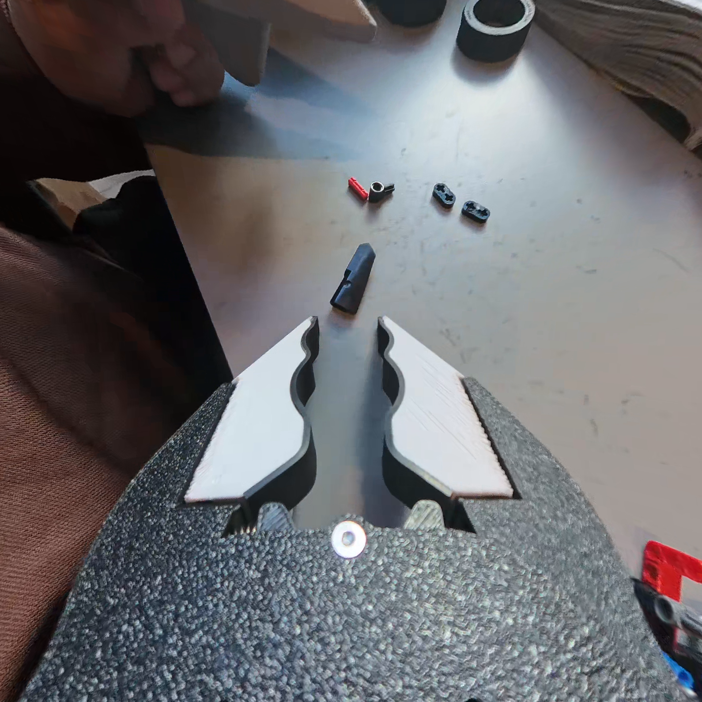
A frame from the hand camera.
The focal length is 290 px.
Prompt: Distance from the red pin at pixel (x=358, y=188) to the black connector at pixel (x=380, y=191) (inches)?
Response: 0.6 in

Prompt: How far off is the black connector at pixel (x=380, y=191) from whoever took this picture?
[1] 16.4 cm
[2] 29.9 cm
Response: 1

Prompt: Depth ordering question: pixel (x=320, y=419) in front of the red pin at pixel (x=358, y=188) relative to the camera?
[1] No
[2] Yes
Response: 2

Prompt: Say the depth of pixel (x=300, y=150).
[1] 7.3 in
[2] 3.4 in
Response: 1

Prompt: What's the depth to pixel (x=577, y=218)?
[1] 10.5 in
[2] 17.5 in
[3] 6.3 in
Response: 3

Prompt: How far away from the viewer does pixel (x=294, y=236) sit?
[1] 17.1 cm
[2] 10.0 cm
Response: 1

